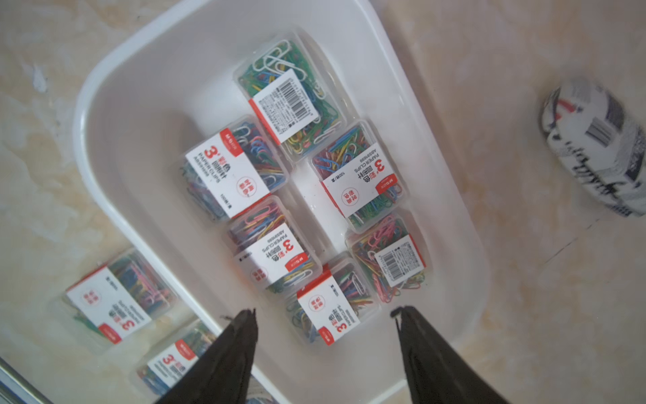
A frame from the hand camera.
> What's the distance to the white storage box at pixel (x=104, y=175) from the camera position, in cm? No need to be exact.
About 12 cm.
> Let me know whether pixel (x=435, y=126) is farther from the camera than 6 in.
Yes
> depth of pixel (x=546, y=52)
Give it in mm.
That's 203 mm.
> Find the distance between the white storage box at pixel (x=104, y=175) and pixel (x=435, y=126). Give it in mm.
The distance is about 233 mm.
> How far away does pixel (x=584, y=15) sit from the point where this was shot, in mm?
The depth is 201 mm.
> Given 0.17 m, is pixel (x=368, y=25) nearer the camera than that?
Yes
